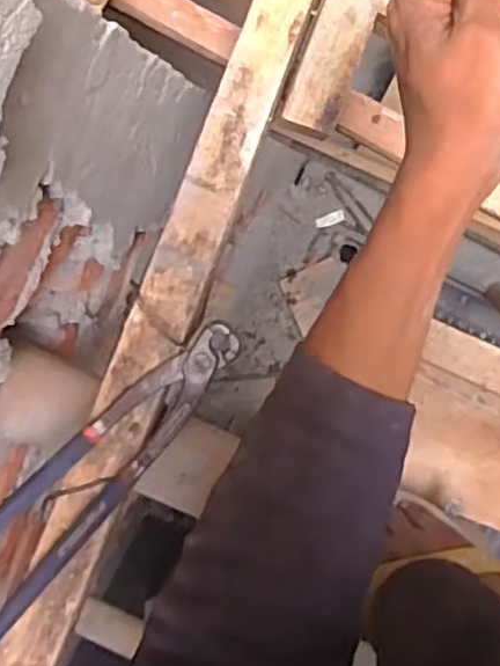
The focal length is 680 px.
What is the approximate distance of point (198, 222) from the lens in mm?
446

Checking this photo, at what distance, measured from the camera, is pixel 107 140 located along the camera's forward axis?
1.403 feet

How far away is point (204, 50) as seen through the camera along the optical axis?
483 mm

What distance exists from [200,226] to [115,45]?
0.410ft

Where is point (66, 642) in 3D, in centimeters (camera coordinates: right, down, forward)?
(-10.5, 17.7, 50.4)

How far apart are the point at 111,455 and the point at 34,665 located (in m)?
0.129

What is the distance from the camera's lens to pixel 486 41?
0.231 m

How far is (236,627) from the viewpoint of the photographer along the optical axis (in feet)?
0.950

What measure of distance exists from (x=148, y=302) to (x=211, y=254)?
0.048 metres

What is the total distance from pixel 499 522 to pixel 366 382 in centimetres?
197.7

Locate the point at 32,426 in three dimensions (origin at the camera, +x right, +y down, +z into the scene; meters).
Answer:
(-0.145, 0.056, 0.539)

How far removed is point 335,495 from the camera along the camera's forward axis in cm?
28.5

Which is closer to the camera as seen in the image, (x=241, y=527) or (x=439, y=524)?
(x=241, y=527)

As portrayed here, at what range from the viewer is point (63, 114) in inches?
13.67

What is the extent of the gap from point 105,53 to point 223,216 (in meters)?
0.126

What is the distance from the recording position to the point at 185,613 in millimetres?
301

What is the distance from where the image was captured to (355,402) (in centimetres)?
28.1

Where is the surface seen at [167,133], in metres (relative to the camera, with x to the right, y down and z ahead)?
(-0.066, -0.160, 0.542)

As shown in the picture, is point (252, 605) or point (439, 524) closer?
point (252, 605)

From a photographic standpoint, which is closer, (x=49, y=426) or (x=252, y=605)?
(x=252, y=605)

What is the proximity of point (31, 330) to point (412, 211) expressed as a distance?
0.382 meters
